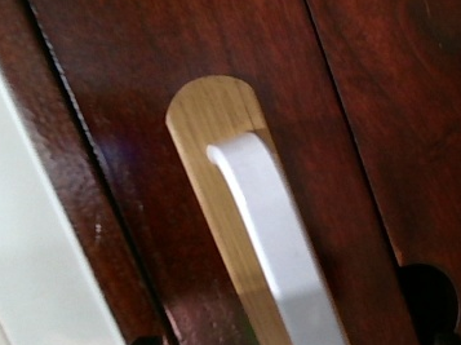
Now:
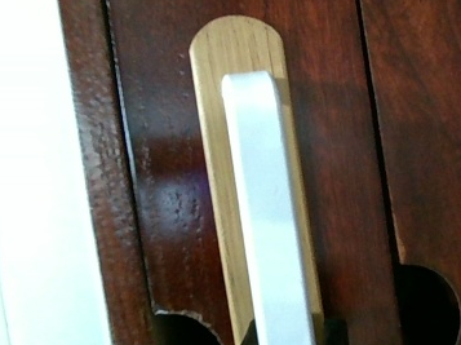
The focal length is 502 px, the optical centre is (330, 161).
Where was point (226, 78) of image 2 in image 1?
[221, 154]
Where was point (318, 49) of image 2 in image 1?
[288, 89]
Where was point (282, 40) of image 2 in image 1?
[253, 90]
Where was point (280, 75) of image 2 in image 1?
[260, 125]
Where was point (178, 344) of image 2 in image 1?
out of view
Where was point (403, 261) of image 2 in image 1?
[401, 263]
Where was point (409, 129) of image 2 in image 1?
[386, 144]
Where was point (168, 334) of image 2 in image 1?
out of view
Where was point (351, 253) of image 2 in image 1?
[357, 270]
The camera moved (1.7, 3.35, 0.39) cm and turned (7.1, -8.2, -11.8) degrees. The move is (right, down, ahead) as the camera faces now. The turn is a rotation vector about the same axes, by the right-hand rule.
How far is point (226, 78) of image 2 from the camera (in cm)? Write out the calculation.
In image 1: (221, 154)
Lens distortion: small
With the camera's turn undone = (221, 154) rotated by (-7.1, 8.2, 11.8) degrees = (291, 201)
Disparity in y = 201 − 78 = 123 px
Pixels from centre = 201 − 161 = 40 px
Depth = (focal length × move down − pixels from centre × move ahead) ÷ disparity = (502 × 3.35 − 40 × 0.39) ÷ 123 = (1681.7 − 15.6) ÷ 123 = 1666.1 ÷ 123 = 13.5 cm
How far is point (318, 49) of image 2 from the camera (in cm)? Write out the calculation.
In image 1: (288, 89)
Lens distortion: small
With the camera's turn undone = (288, 89) rotated by (-7.1, 8.2, 11.8) degrees = (369, 152)
Disparity in y = 152 − 49 = 103 px
Pixels from centre = 152 − 161 = -9 px
Depth = (focal length × move down − pixels from centre × move ahead) ÷ disparity = (502 × 3.35 − (-9) × 0.39) ÷ 103 = (1681.7 − (-3.51)) ÷ 103 = 1685.21 ÷ 103 = 16.4 cm
